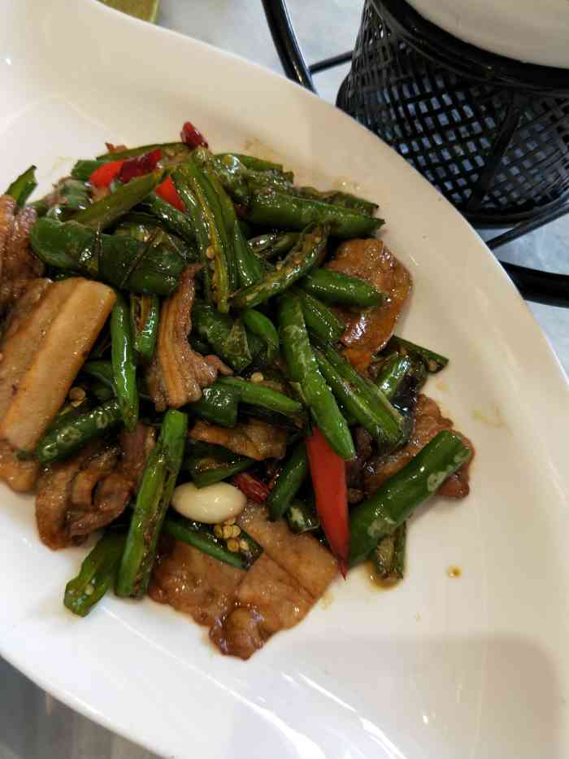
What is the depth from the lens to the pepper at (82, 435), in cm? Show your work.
Edges: (35, 455), (118, 407)
True size across the line of sight ≈ 3.9 cm
Size in pixels = √((118 - 35)² + (455 - 407)²) = 96 px
Focal length ≈ 550 px
Distance from the camera = focal length × true size / size in pixels = 550 × 3.9 / 96 = 22.3 cm
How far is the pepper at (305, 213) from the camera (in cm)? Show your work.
Edges: (247, 205), (381, 225)
True size across the line of sight ≈ 6.6 cm
Size in pixels = √((381 - 247)² + (225 - 205)²) = 135 px
Distance from the camera = focal length × true size / size in pixels = 550 × 6.6 / 135 = 26.9 cm
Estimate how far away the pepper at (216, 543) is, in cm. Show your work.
Edges: (168, 516), (257, 558)
True size across the line of sight ≈ 3.7 cm
Size in pixels = √((257 - 168)² + (558 - 516)²) = 98 px
Distance from the camera = focal length × true size / size in pixels = 550 × 3.7 / 98 = 20.8 cm
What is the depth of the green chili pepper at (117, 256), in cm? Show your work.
Edges: (29, 237), (180, 278)
True size across the line of sight ≈ 6.8 cm
Size in pixels = √((180 - 29)² + (278 - 237)²) = 156 px
Distance from the camera = focal length × true size / size in pixels = 550 × 6.8 / 156 = 24.0 cm
